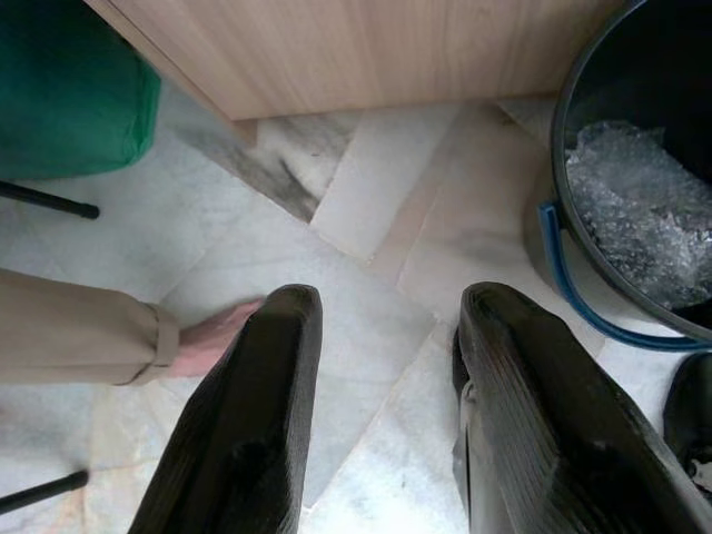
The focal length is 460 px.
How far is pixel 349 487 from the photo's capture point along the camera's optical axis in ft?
1.96

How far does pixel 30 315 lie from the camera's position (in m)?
0.38

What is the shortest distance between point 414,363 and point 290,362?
55.5cm

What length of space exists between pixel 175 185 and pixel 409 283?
0.40 m

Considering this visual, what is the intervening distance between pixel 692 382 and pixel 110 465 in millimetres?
794

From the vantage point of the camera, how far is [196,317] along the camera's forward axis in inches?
26.28

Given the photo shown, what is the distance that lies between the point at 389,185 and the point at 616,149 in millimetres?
284

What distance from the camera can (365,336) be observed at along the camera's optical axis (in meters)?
0.62

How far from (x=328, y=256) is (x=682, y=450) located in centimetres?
49.8

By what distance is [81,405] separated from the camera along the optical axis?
0.68m

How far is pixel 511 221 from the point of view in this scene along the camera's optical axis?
604mm

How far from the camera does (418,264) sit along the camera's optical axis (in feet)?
2.03

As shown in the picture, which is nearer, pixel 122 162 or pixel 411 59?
pixel 411 59

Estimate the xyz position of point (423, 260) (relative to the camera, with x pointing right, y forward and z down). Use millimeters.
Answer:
(87, 620, -13)

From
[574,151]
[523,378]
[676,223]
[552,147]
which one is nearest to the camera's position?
[523,378]

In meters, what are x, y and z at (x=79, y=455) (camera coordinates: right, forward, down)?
(-0.423, 0.672, 0.278)

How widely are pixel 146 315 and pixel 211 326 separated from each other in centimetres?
12.6

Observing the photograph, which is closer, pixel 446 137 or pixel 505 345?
pixel 505 345

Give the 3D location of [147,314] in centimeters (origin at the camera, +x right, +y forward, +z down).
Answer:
(-24.5, 51.6, 5.0)

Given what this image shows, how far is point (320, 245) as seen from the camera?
649 millimetres

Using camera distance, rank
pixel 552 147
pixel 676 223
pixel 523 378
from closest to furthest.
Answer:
pixel 523 378 < pixel 552 147 < pixel 676 223

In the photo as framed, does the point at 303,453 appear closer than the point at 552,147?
Yes

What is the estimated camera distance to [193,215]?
69.2cm
